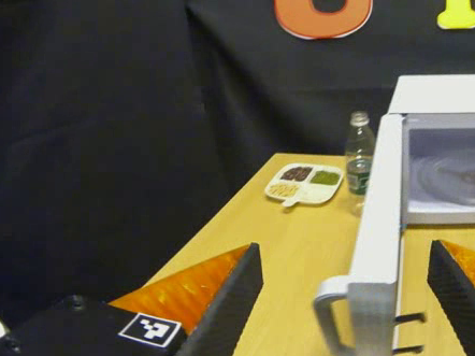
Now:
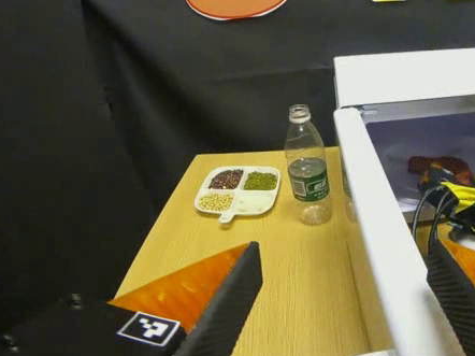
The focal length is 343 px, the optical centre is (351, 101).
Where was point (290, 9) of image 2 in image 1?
[368, 32]
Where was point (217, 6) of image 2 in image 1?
[304, 27]
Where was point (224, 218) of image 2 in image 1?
[287, 203]
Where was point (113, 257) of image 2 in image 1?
[183, 231]
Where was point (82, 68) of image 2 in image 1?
[182, 70]
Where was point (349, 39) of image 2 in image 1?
[422, 62]
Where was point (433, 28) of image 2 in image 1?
out of view
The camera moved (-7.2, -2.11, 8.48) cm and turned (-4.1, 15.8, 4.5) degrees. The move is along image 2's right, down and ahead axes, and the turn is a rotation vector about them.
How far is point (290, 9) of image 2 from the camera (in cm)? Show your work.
In image 1: (368, 32)
Lens distortion: too large to triangulate
Depth ≈ 75.6 cm
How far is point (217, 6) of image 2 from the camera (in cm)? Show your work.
In image 1: (304, 27)
Lens distortion: too large to triangulate
Depth ≈ 71.2 cm
